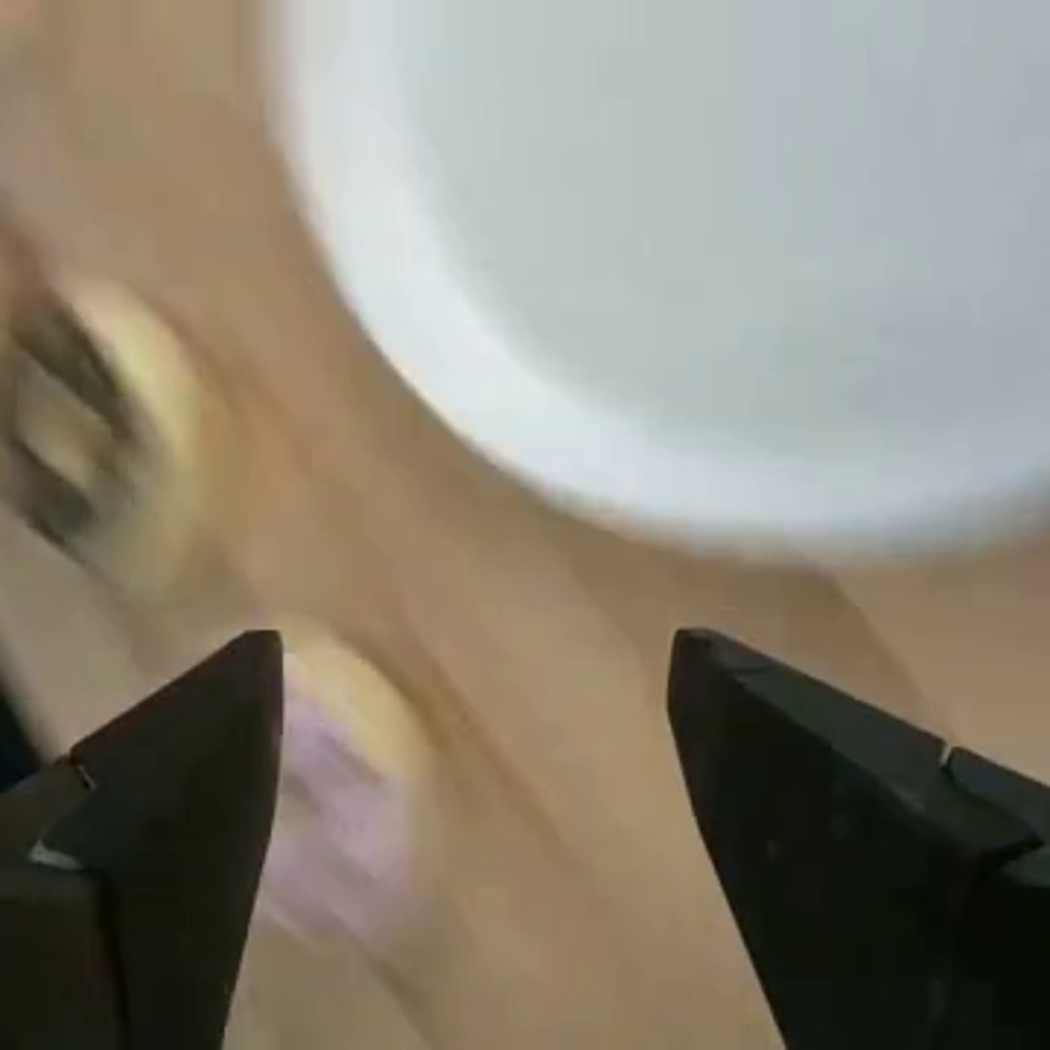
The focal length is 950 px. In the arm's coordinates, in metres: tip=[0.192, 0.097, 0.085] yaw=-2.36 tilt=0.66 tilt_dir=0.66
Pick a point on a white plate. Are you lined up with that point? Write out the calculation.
White plate: pixel (835, 272)
Going straight down, the gripper lands at: (752, 516)
Error right in the image ≈ 0.008 m
Error up in the image ≈ 0.044 m
Image right, in the arm's axes = (cos(yaw), sin(yaw)) = (cos(-2.36), sin(-2.36)) = (-0.710, -0.704)
Image up, in the arm's axes = (-sin(yaw), cos(yaw)) = (0.704, -0.710)
Move = error right * image right + error up * image up = 0.008 * (-0.710, -0.704) + 0.044 * (0.704, -0.710) = (0.025, -0.037) m
New position = tip + move = (0.192, 0.097) + (0.025, -0.037) = (0.217, 0.060) m
Distance to move = sqrt(0.025^2 + (-0.037)^2) = 0.045 m
Lined up (within 0.02 m)? 0.045 >= 0.02, so no
